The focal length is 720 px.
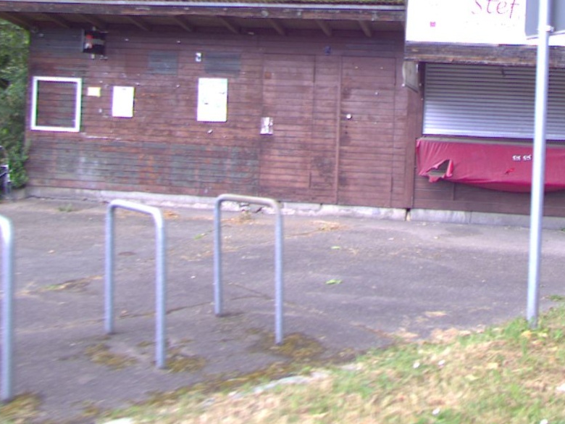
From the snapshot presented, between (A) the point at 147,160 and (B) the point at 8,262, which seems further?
(A) the point at 147,160

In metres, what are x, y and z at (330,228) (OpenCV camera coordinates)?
(0.62, 0.20, 9.16)

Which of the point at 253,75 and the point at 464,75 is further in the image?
the point at 253,75

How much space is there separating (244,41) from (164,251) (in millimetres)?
3785

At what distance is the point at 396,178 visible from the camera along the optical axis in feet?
32.5

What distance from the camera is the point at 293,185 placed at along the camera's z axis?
10.3 m

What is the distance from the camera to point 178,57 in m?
10.6

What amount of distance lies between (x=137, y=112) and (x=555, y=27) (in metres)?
7.43

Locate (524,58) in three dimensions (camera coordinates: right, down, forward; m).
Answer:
(2.71, -1.64, 7.70)

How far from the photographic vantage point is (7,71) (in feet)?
43.4

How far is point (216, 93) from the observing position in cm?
1051

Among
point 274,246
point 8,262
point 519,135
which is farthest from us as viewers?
point 519,135

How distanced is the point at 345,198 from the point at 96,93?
13.2ft

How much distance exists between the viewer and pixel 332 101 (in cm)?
1007

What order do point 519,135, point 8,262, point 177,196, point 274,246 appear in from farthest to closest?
1. point 177,196
2. point 519,135
3. point 274,246
4. point 8,262

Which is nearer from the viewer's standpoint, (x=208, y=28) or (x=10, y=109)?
(x=208, y=28)

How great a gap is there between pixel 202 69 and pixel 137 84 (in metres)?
0.99

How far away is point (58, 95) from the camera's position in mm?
11203

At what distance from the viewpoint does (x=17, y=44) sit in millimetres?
12550

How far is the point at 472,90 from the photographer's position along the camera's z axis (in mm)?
9531

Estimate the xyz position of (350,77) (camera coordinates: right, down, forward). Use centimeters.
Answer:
(96, -181, 995)

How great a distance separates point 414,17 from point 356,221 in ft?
9.56

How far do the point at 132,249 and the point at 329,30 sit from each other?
160 inches
